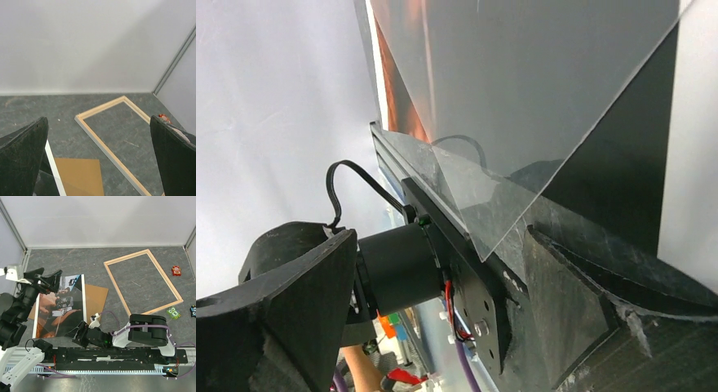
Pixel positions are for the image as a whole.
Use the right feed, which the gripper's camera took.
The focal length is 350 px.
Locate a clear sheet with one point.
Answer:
(525,91)

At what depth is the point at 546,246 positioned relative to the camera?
0.119 metres

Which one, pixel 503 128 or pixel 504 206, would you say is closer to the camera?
pixel 503 128

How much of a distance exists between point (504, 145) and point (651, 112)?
0.246ft

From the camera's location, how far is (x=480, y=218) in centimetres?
20.2

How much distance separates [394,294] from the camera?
0.823 ft

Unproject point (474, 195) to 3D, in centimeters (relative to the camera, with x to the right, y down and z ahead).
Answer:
(1.0, -0.1, 20.1)

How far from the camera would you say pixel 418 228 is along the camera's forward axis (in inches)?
10.76

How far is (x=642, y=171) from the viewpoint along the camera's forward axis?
89 millimetres

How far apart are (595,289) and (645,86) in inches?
1.88

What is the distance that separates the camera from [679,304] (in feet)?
0.240

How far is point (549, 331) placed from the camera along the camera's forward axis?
0.368ft

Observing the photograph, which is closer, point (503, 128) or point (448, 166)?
point (503, 128)

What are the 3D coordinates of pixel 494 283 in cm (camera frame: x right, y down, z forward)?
(2.1, 4.9, 20.0)

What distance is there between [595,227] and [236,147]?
505 millimetres

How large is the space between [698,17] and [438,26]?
13.8 centimetres

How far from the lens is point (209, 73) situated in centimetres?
42.7

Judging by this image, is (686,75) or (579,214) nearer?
(686,75)
